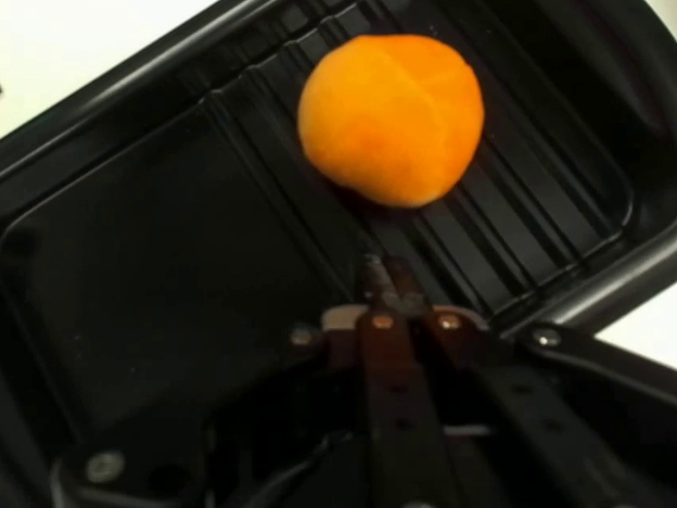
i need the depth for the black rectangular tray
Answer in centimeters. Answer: Roughly 21.3 cm.
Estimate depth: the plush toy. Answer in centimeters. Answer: Roughly 16.8 cm.
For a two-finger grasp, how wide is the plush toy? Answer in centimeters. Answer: Roughly 5.7 cm.
